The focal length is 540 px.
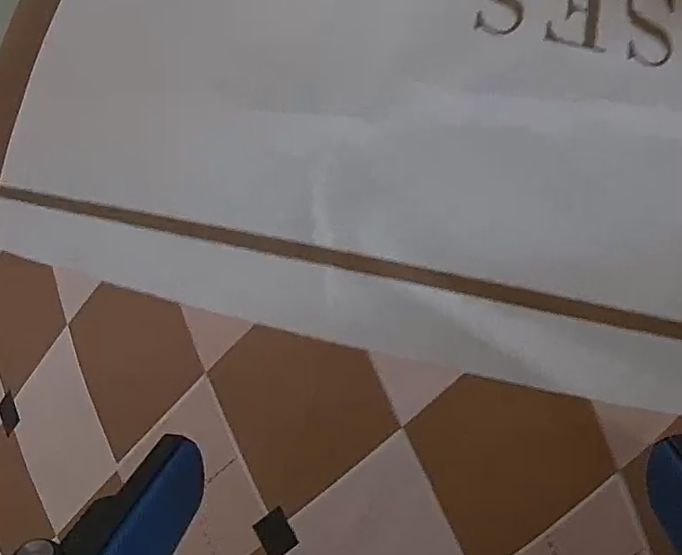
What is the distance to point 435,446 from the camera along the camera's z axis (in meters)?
0.14

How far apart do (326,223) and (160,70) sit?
8.4cm

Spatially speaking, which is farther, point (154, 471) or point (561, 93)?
point (561, 93)

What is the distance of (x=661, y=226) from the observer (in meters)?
0.13

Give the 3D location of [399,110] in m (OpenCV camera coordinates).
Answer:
(0.016, -0.047, 0.148)

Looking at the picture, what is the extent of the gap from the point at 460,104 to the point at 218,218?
7.8 centimetres

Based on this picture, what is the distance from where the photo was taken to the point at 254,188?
157 millimetres

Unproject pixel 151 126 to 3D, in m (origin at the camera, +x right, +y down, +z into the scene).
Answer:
(-0.064, -0.050, 0.169)

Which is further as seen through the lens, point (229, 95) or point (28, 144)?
point (28, 144)

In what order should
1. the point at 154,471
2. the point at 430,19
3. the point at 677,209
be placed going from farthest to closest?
1. the point at 430,19
2. the point at 677,209
3. the point at 154,471

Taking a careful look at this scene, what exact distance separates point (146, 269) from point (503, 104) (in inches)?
4.65

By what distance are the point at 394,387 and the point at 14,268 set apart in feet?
0.49

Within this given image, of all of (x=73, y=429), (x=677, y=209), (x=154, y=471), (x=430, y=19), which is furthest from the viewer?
(x=73, y=429)

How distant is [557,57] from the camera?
0.14 metres

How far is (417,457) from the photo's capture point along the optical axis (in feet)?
0.46

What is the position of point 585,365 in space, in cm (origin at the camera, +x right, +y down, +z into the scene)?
(6.3, 2.3, 13.0)

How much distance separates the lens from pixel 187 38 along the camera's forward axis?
169 millimetres

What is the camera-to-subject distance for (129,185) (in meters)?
0.17

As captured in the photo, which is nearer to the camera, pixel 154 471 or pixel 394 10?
pixel 154 471

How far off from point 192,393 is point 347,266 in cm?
6.1

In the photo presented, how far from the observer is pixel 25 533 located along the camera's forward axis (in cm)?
17.2

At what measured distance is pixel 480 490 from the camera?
0.13m

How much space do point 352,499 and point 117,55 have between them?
0.17 m
